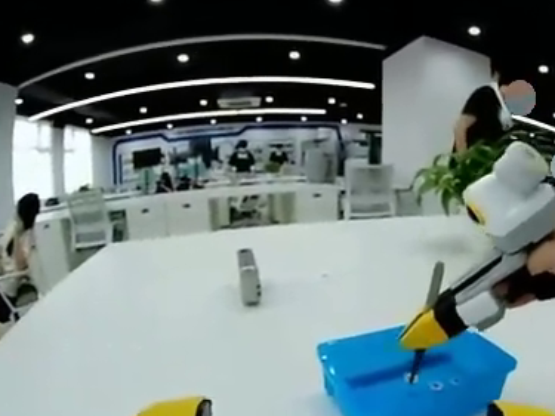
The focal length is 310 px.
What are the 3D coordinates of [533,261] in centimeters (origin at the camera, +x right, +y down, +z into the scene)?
(18.4, 3.4, 16.8)

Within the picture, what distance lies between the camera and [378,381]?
278 mm

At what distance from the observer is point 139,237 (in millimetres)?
2586

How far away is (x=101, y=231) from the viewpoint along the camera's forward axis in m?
2.520

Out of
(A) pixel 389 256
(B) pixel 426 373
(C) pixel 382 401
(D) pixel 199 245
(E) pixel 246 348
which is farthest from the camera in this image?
(D) pixel 199 245

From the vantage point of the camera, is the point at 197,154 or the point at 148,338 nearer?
the point at 148,338

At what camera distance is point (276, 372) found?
322 mm

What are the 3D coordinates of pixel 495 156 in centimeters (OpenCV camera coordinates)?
(52.1, -14.8, 62.8)

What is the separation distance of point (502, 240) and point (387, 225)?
0.923 m

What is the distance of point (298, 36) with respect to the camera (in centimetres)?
338.7

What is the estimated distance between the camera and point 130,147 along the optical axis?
576.6 cm

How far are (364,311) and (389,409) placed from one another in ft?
0.730

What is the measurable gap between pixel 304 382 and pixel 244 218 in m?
4.496

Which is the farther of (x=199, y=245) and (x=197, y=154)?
(x=197, y=154)

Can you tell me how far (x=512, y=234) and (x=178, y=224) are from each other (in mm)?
2665

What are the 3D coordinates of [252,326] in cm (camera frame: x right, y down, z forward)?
(-4.2, 17.0, 43.5)

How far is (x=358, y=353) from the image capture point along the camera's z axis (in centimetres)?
28.8

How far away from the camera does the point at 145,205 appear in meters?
2.579

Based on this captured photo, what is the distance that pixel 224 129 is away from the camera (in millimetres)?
5522

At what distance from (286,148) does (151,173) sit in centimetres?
248.9

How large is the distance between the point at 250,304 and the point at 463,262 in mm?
501

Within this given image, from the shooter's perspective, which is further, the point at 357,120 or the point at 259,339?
the point at 357,120

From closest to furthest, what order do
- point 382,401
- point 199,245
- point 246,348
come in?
point 382,401 → point 246,348 → point 199,245
